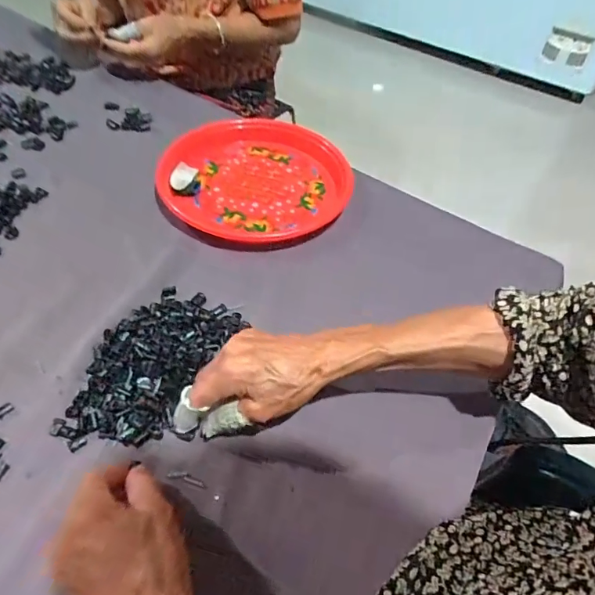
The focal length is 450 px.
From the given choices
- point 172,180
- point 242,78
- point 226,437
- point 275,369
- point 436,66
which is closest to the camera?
point 275,369

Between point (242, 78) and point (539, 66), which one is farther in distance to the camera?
point (539, 66)

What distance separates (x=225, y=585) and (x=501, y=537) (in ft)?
0.68

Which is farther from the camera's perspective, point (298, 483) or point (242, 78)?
point (242, 78)

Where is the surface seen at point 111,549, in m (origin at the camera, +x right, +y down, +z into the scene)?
(-0.104, 0.141, 0.252)

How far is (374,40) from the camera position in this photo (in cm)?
215.5

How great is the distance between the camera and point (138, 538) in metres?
0.26

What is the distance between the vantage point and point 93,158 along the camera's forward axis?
0.60 m

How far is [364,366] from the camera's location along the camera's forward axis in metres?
0.35

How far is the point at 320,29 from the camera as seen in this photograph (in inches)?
80.93

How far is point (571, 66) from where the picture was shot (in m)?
1.70

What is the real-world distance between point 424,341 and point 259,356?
12.7cm

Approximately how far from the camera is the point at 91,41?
2.233ft

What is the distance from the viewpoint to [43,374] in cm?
39.8

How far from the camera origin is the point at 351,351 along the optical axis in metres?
0.35

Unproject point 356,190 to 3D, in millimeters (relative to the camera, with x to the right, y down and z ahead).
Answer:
(75, -135, 571)

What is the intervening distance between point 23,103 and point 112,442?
0.55 metres

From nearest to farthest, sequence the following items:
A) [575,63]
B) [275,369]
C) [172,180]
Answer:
[275,369]
[172,180]
[575,63]

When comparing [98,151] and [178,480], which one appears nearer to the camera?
[178,480]

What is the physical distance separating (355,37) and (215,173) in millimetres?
1851

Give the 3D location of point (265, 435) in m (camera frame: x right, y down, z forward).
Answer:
(-0.028, 0.118, 0.386)

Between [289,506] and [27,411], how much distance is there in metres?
0.23

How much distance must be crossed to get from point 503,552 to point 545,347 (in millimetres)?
153
